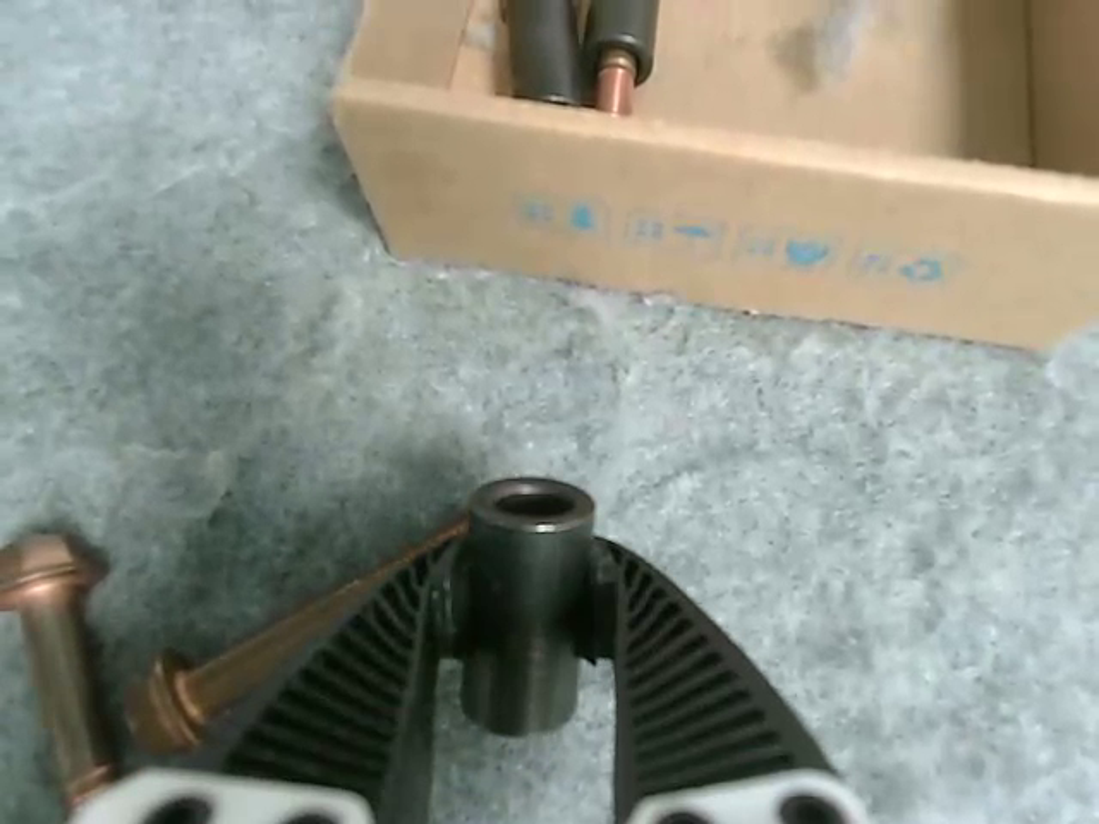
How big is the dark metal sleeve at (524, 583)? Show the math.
True size ≈ 3.9 cm
Edges: (516, 733), (530, 479)
Size in the image = sqrt((530 - 516)^2 + (733 - 479)^2) = 254 px
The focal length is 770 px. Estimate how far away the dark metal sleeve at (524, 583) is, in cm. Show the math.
Distance from the camera = focal length * true size / size in the image = 770 * 3.9 / 254 = 11.8 cm
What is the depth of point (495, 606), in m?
0.115
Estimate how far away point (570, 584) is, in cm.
11.6
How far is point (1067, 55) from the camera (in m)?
0.181
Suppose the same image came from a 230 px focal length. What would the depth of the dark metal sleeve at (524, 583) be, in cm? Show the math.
Distance from the camera = focal length * true size / size in the image = 230 * 3.9 / 254 = 3.5 cm
